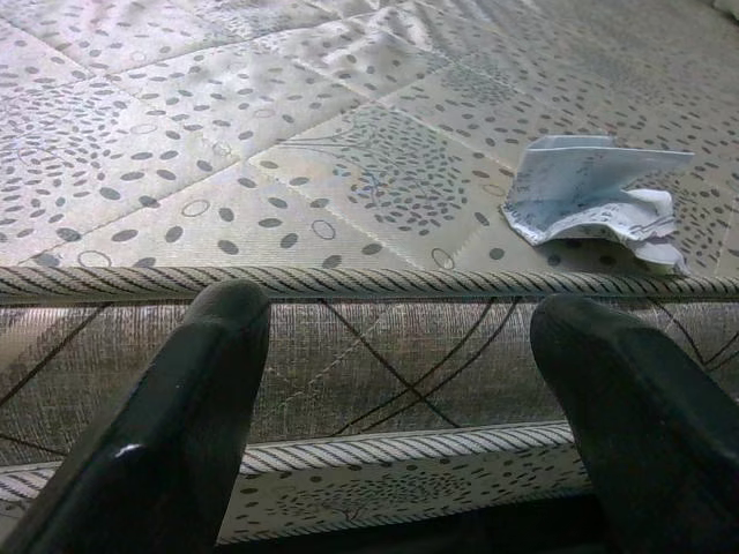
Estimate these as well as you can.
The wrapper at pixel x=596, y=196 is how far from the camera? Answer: 21.6 cm
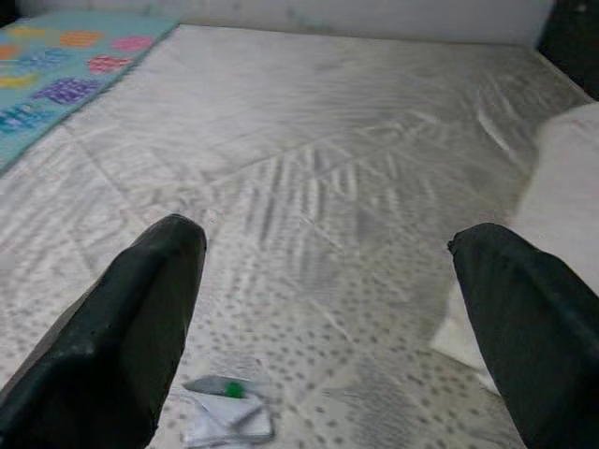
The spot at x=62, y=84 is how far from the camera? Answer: 93.6 cm
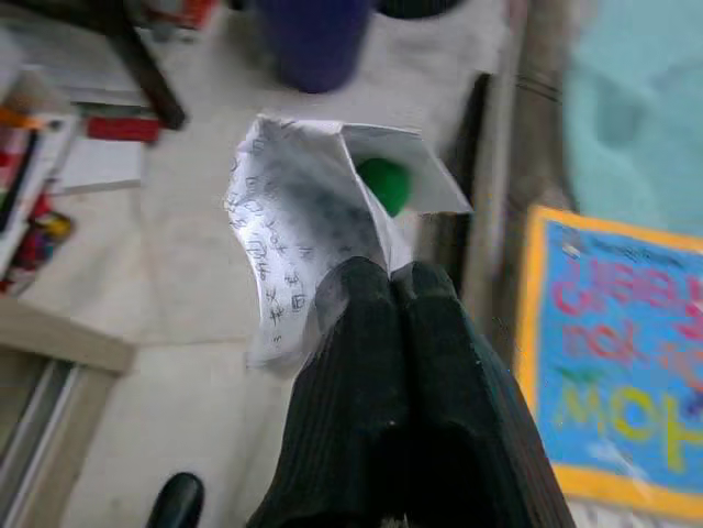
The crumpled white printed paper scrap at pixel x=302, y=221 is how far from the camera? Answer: 12.7 cm
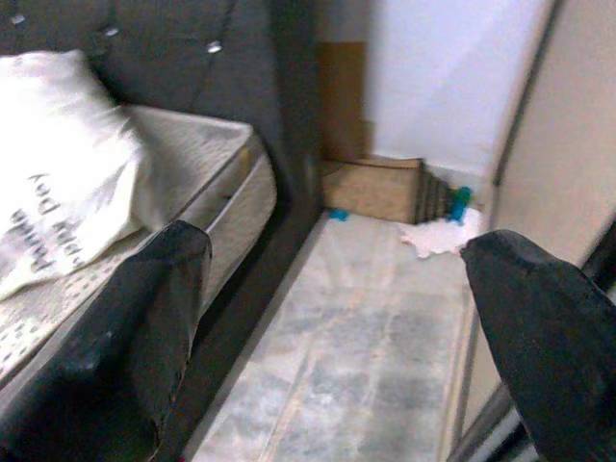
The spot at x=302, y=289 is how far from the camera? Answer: 105.3 cm
